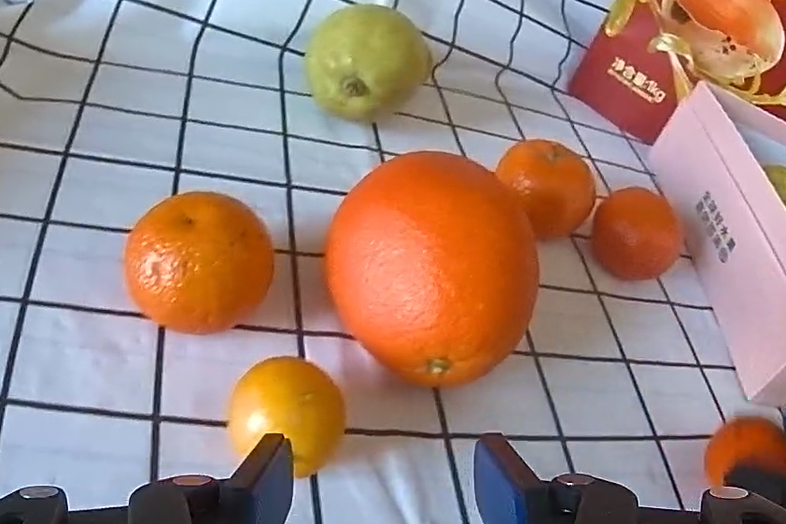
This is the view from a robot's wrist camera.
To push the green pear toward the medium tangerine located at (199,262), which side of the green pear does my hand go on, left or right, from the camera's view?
right
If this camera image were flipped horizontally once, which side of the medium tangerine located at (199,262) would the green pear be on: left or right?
left
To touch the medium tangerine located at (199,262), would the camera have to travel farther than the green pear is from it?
no
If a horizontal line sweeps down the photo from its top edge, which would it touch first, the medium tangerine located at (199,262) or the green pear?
the green pear
